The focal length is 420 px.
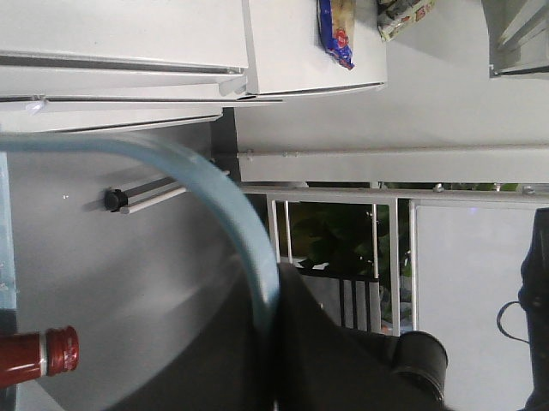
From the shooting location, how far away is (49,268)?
1.022 meters

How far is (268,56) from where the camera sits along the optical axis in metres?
0.508

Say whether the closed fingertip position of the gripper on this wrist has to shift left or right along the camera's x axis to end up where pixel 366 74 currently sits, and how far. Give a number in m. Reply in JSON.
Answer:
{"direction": "right", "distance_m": 0.234}

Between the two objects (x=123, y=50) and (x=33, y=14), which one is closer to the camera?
(x=33, y=14)

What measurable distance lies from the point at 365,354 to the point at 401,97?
1341mm

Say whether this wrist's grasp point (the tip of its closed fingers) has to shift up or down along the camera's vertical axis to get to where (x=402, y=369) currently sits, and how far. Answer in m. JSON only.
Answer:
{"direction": "down", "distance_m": 0.167}

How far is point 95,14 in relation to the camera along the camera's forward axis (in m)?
0.269

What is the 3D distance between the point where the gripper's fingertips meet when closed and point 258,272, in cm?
2.8

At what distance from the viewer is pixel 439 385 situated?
20.51 inches

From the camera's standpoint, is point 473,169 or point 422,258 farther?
point 473,169

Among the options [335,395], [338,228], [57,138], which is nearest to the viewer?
[335,395]

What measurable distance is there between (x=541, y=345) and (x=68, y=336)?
1.302 ft

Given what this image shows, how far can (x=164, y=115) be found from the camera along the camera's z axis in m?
1.138

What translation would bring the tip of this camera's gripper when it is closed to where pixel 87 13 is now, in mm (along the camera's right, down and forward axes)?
(-111, -138, 143)

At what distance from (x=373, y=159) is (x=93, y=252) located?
89.2 centimetres

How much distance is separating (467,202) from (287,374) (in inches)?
42.51

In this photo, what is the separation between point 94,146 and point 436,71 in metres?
1.324

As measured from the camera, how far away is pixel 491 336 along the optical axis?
107.7 cm

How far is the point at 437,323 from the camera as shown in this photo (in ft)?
3.713

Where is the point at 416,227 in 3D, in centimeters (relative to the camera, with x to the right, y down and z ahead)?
(40.0, 10.8, 111.7)

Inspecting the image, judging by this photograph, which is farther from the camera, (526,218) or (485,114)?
(485,114)

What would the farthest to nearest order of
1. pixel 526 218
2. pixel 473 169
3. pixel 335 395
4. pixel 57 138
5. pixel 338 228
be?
pixel 338 228, pixel 473 169, pixel 526 218, pixel 57 138, pixel 335 395

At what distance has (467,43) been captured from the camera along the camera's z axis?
1.213m

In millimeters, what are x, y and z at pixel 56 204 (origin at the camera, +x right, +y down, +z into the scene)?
(-510, 43, 1033)

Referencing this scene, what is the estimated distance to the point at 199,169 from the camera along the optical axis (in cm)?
8.8

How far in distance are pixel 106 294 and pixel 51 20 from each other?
106.6 cm

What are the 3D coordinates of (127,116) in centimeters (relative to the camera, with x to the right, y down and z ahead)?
(-32.8, -16.9, 100.8)
